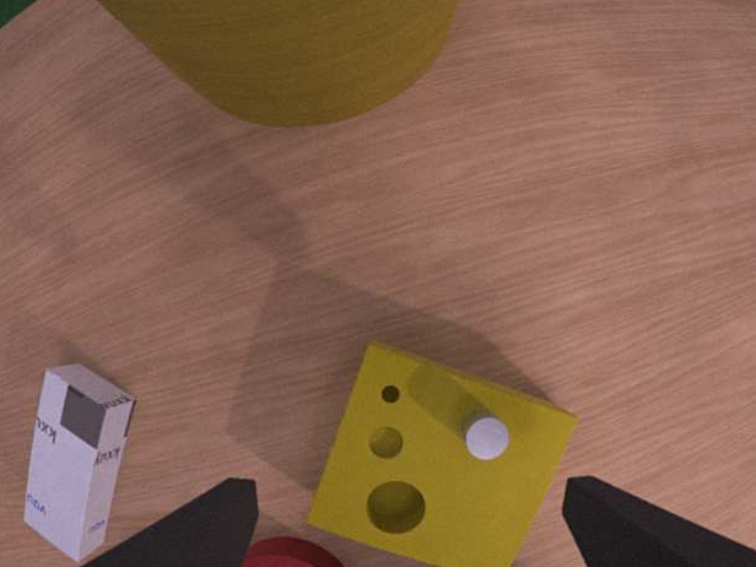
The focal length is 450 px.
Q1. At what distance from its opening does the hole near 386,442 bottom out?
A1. 0.005 m

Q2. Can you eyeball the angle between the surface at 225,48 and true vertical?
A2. 1 degree

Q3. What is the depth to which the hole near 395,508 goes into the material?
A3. 0.014 m

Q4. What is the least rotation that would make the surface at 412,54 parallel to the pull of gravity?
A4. 4 degrees

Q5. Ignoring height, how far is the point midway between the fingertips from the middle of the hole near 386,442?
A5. 0.012 m

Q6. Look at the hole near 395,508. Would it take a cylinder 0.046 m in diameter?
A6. no

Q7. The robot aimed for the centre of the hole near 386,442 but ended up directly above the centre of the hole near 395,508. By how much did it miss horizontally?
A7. 0.028 m

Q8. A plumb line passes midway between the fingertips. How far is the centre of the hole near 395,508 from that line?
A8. 0.022 m

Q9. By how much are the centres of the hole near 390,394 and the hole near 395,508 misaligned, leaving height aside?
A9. 0.046 m

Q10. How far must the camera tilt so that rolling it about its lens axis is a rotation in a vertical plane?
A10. 85 degrees

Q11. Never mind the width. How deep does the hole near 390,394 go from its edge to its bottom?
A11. 0.008 m

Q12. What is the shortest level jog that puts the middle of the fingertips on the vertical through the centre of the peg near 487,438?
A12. 0.029 m

